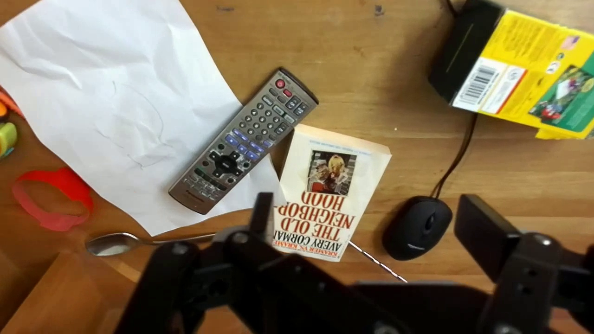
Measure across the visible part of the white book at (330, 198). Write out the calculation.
Real size ≈ 10.5 cm
Edge pixels: (280, 182), (365, 209)
Size in pixels = √((365 − 280)² + (209 − 182)²) = 89 px
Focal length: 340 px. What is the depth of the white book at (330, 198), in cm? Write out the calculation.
Distance = focal length × real size ÷ size in pixels = 340 × 10.5 ÷ 89 = 40.1 cm
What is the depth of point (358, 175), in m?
0.369
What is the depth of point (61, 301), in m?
0.450
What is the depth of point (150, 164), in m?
0.384
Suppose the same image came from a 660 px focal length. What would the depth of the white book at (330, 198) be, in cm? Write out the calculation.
Distance = focal length × real size ÷ size in pixels = 660 × 10.5 ÷ 89 = 77.9 cm
